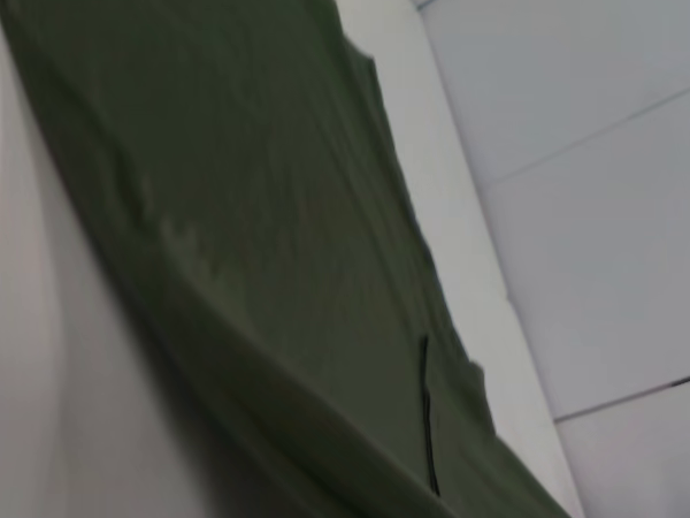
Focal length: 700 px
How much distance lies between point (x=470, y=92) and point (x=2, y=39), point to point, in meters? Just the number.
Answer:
1.00
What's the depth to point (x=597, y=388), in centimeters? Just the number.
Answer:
97
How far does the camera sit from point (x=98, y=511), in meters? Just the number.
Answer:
0.27
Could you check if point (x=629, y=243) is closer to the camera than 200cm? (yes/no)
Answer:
yes
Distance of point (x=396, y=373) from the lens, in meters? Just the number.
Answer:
0.56
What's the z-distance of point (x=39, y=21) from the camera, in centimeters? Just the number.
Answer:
34
